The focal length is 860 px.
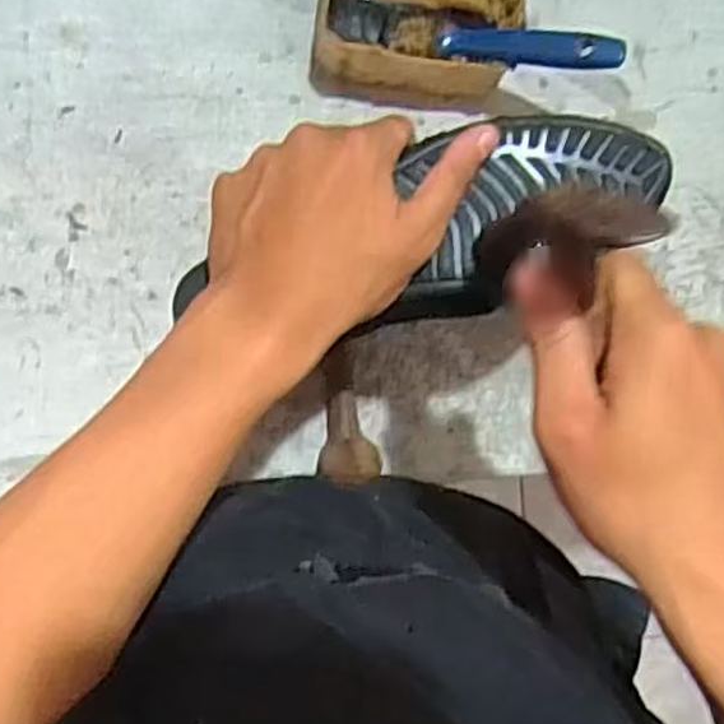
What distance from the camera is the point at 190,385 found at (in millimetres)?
339

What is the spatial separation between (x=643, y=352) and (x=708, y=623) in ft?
0.302

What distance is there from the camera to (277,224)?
37.3 cm

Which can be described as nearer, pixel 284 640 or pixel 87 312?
pixel 284 640

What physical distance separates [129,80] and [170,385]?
30.2 cm

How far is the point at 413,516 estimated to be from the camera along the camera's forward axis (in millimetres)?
453

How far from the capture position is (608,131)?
1.338 feet

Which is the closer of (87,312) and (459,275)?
(459,275)

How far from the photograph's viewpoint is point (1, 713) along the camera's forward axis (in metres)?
0.268

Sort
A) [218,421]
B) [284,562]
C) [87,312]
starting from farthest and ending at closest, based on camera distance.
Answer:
1. [87,312]
2. [284,562]
3. [218,421]

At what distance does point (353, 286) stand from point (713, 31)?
0.406 m

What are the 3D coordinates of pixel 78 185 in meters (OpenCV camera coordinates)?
(-0.183, -0.114, 0.559)

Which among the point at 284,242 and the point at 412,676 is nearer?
the point at 412,676

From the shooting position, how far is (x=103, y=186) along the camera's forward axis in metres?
0.562

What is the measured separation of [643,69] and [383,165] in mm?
322

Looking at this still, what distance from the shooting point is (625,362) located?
29.7 centimetres

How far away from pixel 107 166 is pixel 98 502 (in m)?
0.319

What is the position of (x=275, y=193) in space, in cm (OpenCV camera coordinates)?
(-3.8, -7.4, 38.0)

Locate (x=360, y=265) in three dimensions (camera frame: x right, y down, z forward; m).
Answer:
(-0.001, -0.041, 0.369)

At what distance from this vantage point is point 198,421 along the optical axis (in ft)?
1.092

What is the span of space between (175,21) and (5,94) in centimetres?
11.8

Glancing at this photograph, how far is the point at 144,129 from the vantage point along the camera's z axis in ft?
1.850

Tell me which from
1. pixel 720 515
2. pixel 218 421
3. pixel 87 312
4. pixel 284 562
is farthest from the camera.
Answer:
pixel 87 312
